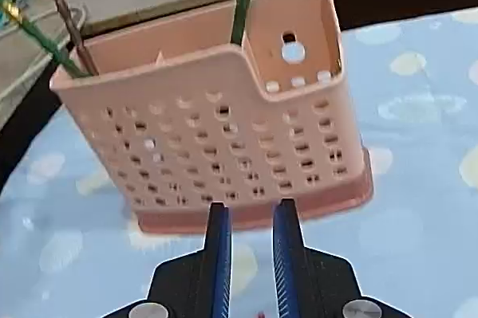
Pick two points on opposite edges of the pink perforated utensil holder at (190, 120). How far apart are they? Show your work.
True span: about 15.8 cm
Edge pixels: (184, 12), (236, 228)
Span in the image = sqrt((236 - 184)^2 + (228 - 12)^2) = 222 px
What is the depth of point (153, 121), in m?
0.31
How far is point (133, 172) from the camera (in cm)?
34.2
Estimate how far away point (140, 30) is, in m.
0.34
